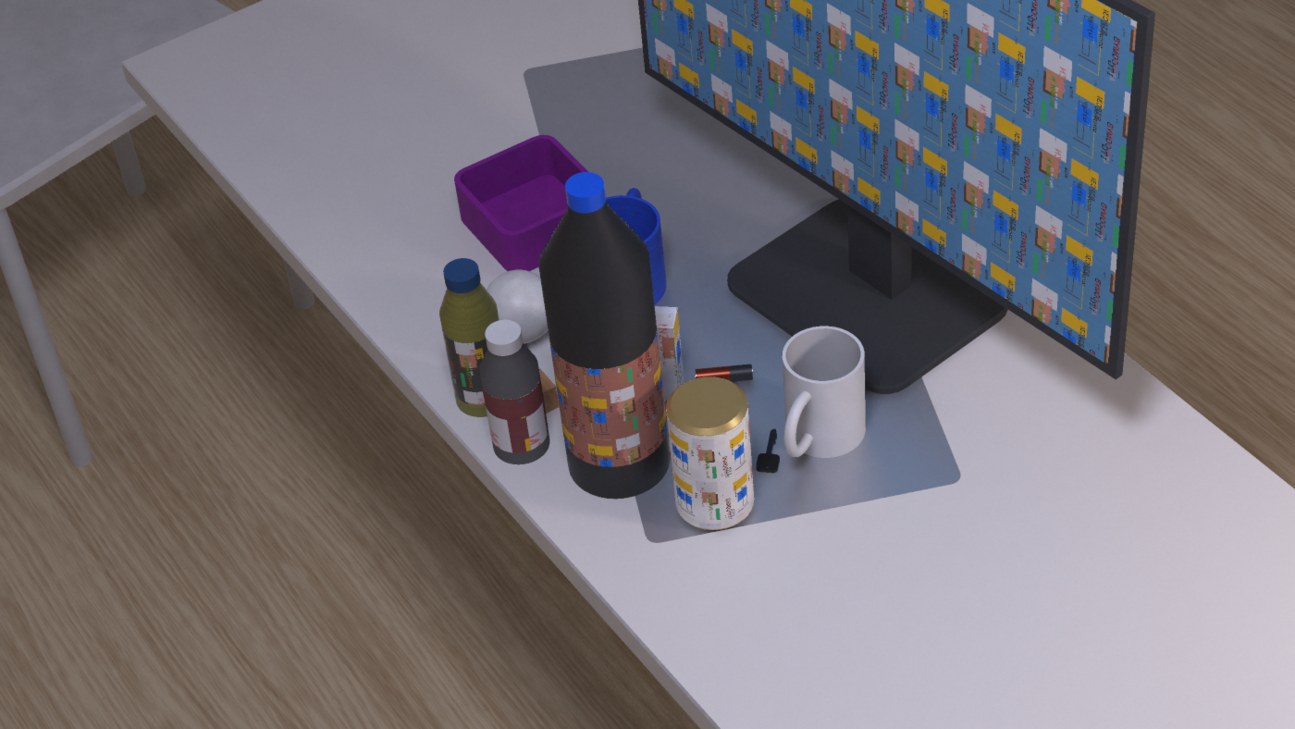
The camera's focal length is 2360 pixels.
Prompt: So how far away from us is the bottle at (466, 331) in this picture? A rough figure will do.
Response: ~201 cm

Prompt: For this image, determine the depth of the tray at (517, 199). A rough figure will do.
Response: ~228 cm

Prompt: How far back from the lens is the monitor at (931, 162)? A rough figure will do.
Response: ~195 cm

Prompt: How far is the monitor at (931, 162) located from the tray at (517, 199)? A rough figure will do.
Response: ~49 cm

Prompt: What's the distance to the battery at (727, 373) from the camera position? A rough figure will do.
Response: ~208 cm

